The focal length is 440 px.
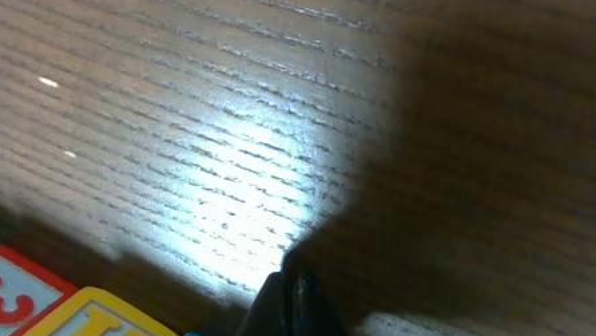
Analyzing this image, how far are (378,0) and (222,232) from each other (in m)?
0.06

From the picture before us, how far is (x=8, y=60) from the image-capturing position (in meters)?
0.10

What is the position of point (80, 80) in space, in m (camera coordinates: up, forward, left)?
(0.020, 0.096, 0.049)

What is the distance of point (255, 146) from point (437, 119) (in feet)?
0.12

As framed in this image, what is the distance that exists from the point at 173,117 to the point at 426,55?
0.05 metres

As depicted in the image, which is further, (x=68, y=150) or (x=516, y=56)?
(x=68, y=150)

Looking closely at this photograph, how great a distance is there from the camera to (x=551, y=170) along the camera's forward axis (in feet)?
0.25

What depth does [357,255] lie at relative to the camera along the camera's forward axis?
9.1cm

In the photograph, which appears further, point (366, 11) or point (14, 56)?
point (14, 56)

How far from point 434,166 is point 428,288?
0.03 metres

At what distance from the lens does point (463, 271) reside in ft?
0.28

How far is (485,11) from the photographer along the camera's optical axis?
7.2 cm

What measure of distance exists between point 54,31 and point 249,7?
4.7cm

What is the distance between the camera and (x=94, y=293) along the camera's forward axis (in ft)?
0.36

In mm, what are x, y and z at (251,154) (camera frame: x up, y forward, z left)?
(3, 91, 10)

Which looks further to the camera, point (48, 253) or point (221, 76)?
point (48, 253)

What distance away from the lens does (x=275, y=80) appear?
3.33 inches

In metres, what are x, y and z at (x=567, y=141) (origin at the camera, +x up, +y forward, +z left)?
(0.005, 0.075, -0.046)

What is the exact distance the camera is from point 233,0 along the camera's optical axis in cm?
8.2

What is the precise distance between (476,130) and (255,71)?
0.140ft

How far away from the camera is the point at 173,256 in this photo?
4.09 inches
